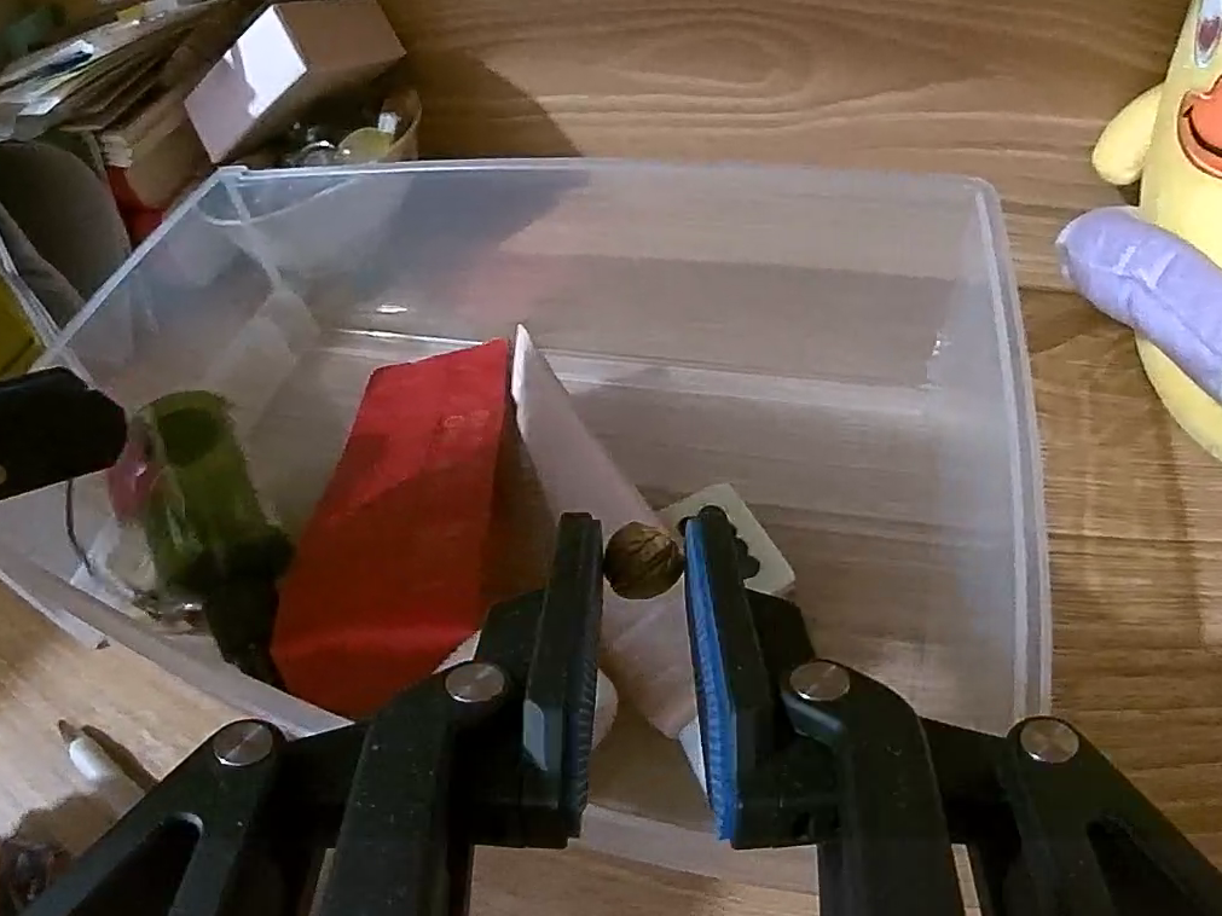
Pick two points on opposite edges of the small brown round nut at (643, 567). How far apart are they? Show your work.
Actual span ≈ 1.4 cm
Endpoints: (643, 522), (643, 598)
Span in pixels = 598 - 522 = 76 px
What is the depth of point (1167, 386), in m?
0.170
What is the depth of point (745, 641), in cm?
8.6
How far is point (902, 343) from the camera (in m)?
0.212
